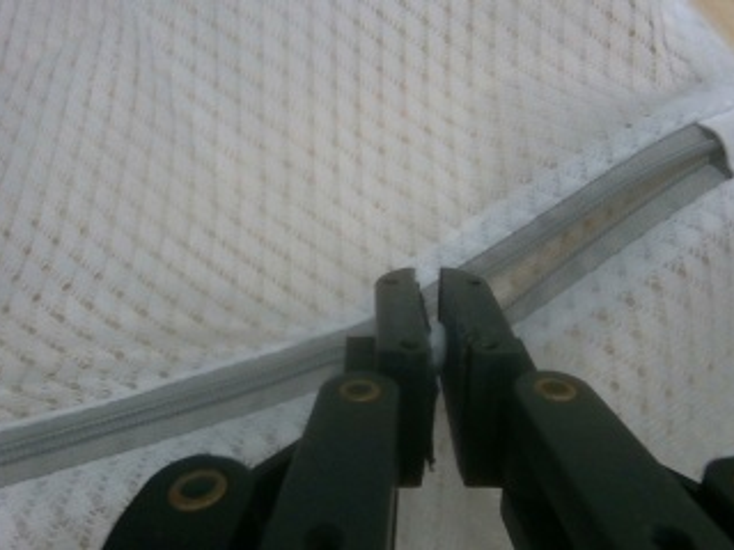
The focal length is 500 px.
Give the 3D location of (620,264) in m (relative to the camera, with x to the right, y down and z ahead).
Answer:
(0.059, -0.002, 0.113)

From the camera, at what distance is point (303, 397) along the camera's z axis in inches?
4.33

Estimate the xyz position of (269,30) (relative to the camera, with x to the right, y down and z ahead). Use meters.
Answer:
(-0.029, -0.072, 0.147)

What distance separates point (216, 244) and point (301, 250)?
2.1cm

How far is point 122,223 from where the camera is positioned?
0.424ft

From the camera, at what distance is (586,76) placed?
13.5cm

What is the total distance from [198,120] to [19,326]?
71 mm

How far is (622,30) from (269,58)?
0.100 metres

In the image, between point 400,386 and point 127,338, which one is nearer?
point 400,386

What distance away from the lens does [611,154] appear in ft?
0.399

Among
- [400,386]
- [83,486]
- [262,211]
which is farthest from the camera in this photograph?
[262,211]

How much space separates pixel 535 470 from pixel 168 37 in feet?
0.497

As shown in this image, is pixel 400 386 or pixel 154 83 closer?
pixel 400 386

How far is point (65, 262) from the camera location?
125 millimetres

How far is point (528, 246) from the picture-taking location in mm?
117

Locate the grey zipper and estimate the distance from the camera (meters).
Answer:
(583, 230), 0.117 meters

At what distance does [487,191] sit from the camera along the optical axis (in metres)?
0.127

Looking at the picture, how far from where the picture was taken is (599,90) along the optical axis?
133 millimetres
